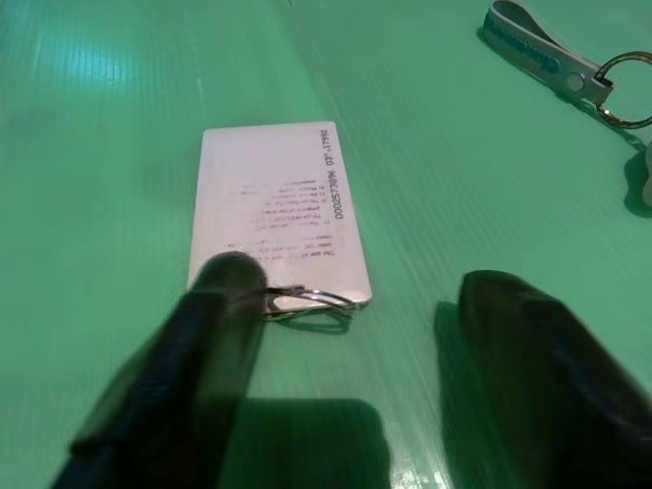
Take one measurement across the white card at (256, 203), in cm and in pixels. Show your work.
Actual size ≈ 4.9 cm
Edges: (197, 198), (353, 213)
Size in pixels = √((353 - 197)² + (213 - 198)²) = 157 px
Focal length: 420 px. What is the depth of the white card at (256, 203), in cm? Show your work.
Distance from the camera = focal length · actual size / size in pixels = 420 · 4.9 / 157 = 13.1 cm
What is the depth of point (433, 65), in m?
0.18
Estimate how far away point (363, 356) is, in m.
0.11
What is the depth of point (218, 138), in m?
0.15
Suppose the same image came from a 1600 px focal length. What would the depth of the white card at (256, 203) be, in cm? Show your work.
Distance from the camera = focal length · actual size / size in pixels = 1600 · 4.9 / 157 = 49.9 cm
